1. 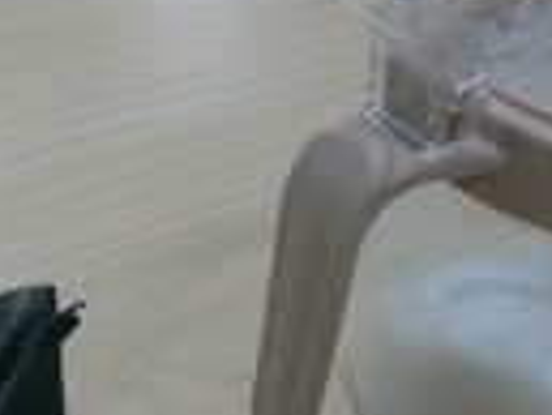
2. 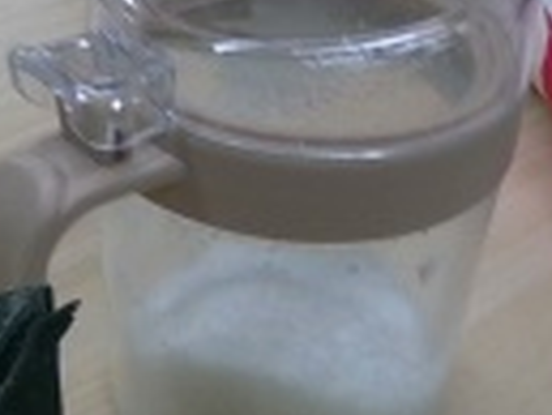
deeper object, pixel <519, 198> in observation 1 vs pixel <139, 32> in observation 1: pixel <139, 32> in observation 1
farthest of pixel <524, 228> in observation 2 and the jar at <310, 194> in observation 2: pixel <524, 228> in observation 2
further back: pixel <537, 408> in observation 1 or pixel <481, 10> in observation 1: pixel <537, 408> in observation 1
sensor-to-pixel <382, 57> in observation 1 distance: 14.2 centimetres
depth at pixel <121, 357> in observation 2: 19.3 centimetres
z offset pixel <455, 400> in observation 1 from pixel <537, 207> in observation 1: 3.4 centimetres
